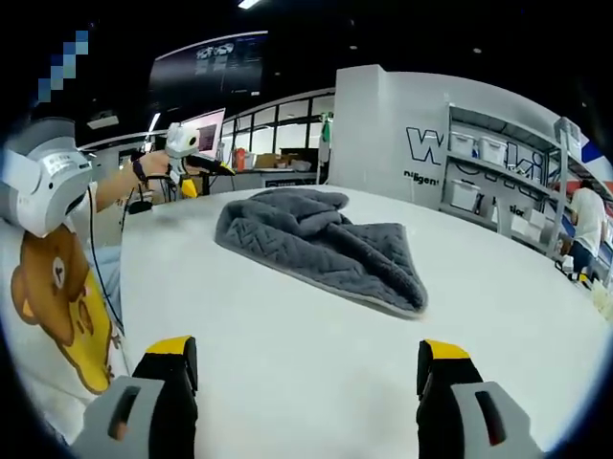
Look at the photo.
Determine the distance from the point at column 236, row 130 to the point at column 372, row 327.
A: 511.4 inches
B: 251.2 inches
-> B
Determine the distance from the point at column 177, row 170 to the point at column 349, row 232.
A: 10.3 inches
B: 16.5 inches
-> B
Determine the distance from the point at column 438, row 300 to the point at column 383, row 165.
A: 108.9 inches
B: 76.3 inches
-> A
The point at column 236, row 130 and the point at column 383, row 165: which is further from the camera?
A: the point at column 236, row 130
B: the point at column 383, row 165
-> A
